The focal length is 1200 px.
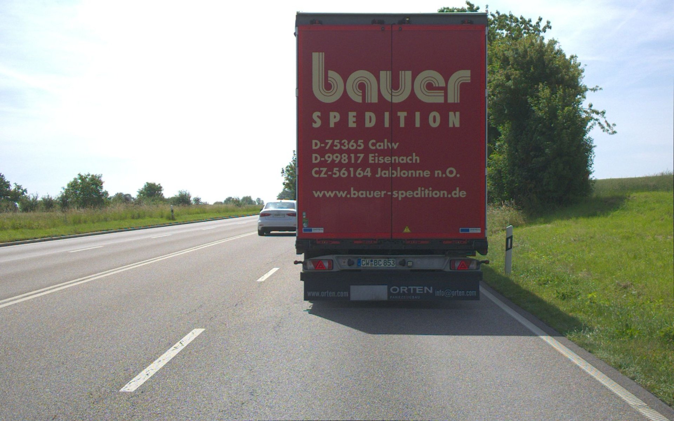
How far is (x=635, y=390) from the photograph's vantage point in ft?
31.3

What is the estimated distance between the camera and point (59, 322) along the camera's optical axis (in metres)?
14.3

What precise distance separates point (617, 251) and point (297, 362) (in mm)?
18080

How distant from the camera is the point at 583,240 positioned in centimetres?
3235

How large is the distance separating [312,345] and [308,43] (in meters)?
4.82

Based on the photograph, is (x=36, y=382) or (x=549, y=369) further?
(x=549, y=369)

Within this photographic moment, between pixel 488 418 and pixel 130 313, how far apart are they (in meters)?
7.97

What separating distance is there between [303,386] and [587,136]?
34851 millimetres

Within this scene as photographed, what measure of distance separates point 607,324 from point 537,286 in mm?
5237

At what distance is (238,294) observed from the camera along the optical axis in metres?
18.4

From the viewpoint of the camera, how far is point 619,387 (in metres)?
9.70

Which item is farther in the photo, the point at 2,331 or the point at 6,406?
the point at 2,331

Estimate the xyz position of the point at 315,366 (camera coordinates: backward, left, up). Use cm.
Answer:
(-1068, 17, -142)

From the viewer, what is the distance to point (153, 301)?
1723cm

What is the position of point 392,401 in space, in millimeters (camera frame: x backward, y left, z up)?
(-8904, -430, -1438)

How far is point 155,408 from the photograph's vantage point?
338 inches

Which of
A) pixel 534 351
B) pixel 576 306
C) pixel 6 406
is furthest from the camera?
pixel 576 306

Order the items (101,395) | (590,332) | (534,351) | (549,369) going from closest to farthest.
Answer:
(101,395) < (549,369) < (534,351) < (590,332)

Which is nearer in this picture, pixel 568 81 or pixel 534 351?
pixel 534 351

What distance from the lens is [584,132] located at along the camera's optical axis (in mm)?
43016

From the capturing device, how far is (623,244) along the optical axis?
99.4ft

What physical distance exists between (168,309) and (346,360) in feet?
17.4

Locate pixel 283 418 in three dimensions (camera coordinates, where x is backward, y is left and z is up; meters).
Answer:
(-8.28, 0.35, -1.45)
